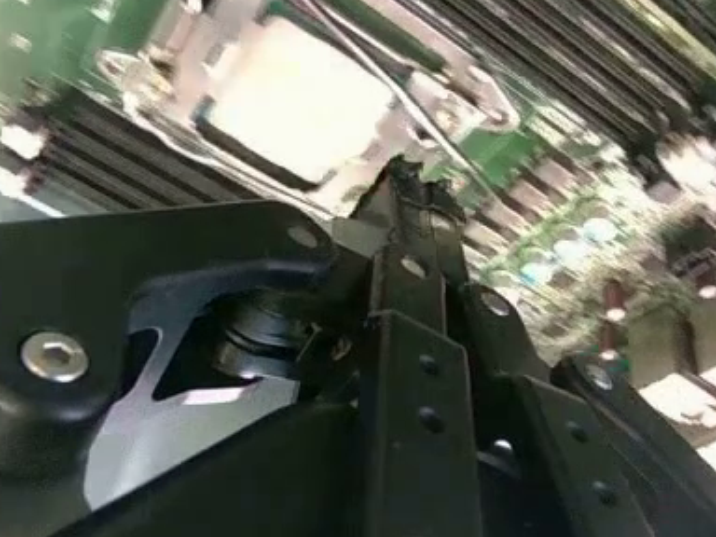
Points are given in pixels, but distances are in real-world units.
how far is it the spot at pixel (x=73, y=515) to the spot at pixel (x=660, y=88)
=> 17.0 cm
From this vantage point, how far off is the spot at pixel (x=55, y=355)?
=> I'd estimate 7.1 cm.
what is distance of the spot at pixel (x=660, y=88) to the camera
=> About 18.5 cm.
Judging by depth only, is the spot at pixel (x=60, y=222) nearer to the viewer than the spot at pixel (x=440, y=206)? Answer yes or no.
=> Yes
